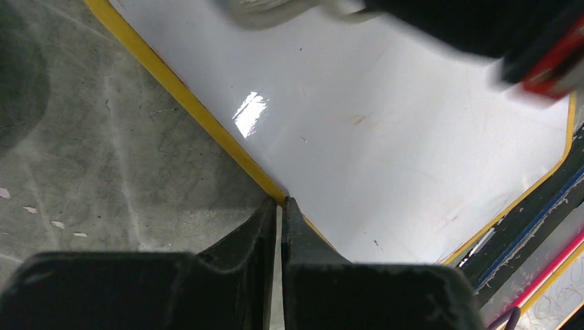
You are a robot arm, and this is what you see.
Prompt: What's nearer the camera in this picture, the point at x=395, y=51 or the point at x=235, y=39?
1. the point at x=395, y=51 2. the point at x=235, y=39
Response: 2. the point at x=235, y=39

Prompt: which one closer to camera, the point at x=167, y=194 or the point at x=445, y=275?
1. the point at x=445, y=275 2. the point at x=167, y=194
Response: 1. the point at x=445, y=275

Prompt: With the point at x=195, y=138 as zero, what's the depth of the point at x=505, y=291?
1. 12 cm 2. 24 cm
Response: 2. 24 cm

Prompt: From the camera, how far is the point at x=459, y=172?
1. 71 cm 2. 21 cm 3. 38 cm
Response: 2. 21 cm

